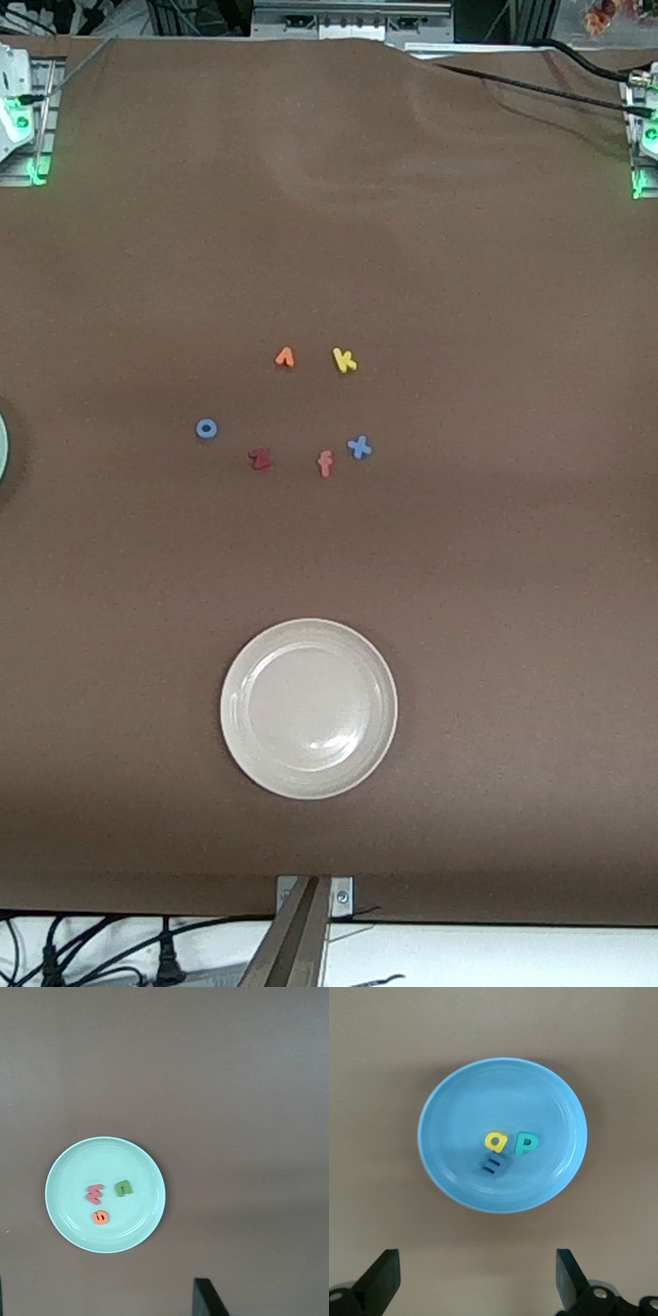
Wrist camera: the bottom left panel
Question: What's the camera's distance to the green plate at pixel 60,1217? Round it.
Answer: About 56 centimetres

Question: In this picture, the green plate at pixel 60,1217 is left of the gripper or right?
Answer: Left

